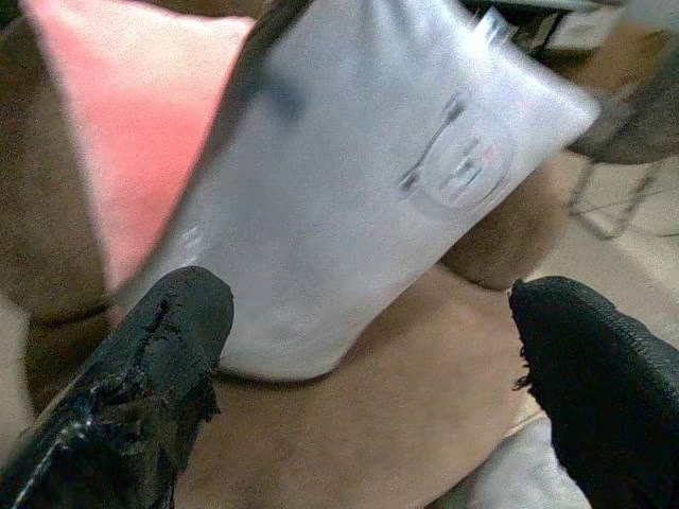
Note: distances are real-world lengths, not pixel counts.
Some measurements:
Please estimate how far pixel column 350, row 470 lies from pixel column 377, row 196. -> 322 millimetres or so.
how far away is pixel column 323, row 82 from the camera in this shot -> 291 millimetres from the camera.
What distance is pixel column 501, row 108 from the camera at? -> Roughly 315 millimetres from the viewpoint.
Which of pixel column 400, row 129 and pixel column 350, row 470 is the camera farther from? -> I'd go with pixel column 350, row 470.
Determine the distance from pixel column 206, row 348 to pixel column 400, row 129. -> That's roughly 260 millimetres.
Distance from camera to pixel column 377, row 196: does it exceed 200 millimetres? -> yes
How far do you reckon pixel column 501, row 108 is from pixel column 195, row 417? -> Approximately 309 millimetres.
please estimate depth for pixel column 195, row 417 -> Maybe 79 millimetres.
